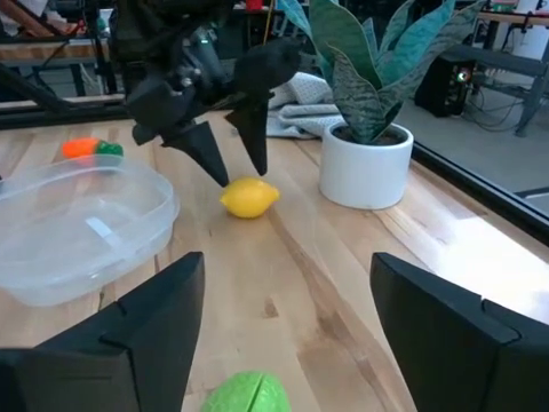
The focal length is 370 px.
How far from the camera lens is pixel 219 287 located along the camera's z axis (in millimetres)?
307

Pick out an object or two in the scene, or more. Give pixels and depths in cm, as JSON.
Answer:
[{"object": "lemon", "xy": [249, 197], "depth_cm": 37.6}]

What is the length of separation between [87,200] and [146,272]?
5.90 inches

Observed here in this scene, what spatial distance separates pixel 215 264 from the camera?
1.090ft

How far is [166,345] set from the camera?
7.4cm

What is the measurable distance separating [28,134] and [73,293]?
0.457 metres

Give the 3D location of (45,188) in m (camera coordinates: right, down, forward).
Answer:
(-0.240, -0.019, 0.379)

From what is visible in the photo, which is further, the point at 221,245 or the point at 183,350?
the point at 221,245

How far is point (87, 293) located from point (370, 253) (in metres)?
0.247

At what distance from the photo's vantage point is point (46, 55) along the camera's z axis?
1.503 m

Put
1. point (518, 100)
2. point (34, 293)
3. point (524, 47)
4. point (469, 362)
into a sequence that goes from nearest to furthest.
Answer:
point (469, 362)
point (34, 293)
point (524, 47)
point (518, 100)

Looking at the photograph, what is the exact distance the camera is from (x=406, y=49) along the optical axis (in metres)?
0.368

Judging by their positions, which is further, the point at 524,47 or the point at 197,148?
the point at 524,47

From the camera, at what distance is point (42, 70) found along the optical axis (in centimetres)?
154.1

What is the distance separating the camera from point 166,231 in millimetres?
312

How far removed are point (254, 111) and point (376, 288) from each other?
0.874 feet

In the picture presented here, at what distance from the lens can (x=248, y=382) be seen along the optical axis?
0.614 ft

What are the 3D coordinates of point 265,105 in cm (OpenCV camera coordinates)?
(-0.8, -9.3, 34.5)
